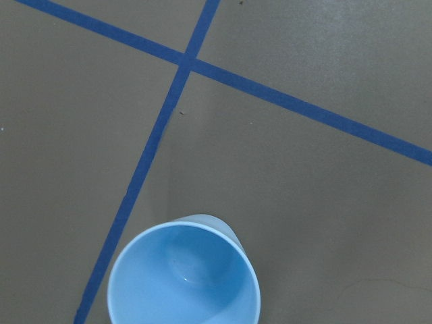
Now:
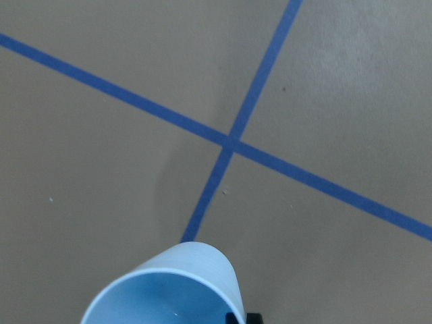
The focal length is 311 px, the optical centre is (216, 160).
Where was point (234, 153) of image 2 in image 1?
[191, 72]
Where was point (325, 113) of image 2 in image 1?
[284, 26]
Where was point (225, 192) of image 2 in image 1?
[182, 112]
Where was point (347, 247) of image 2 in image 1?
[309, 163]
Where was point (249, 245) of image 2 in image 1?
[209, 166]
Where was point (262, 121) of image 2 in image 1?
[219, 37]
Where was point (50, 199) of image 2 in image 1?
[2, 128]
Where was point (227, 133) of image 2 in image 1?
[183, 52]
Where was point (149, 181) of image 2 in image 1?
[104, 104]
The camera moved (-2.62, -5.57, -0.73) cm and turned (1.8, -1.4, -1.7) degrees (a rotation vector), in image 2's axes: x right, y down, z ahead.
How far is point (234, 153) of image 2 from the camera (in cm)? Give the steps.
Same point in image 1: (191, 72)
Lens distortion: small
Without the rotation = (191, 72) rotated by (-1.8, 1.4, 1.7) degrees = (201, 82)
Parallax in y = 82 - 153 = -71 px
Pixels from centre = 82 - 160 = -78 px
Depth = (focal length * move down - pixels from centre * move ahead) / parallax = (311 * (-5.57) - (-78) * (-0.73)) / (-71) = (-1732.27 - 56.94) / (-71) = -1789.21 / (-71) = 25.2 cm
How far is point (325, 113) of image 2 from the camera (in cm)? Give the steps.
Same point in image 1: (284, 26)
Lens distortion: small
Without the rotation = (284, 26) rotated by (-1.8, 1.4, 1.7) degrees = (295, 39)
Parallax in y = 39 - 113 = -74 px
Pixels from centre = 39 - 160 = -121 px
Depth = (focal length * move down - pixels from centre * move ahead) / parallax = (311 * (-5.57) - (-121) * (-0.73)) / (-74) = (-1732.27 - 88.33) / (-74) = -1820.6 / (-74) = 24.6 cm
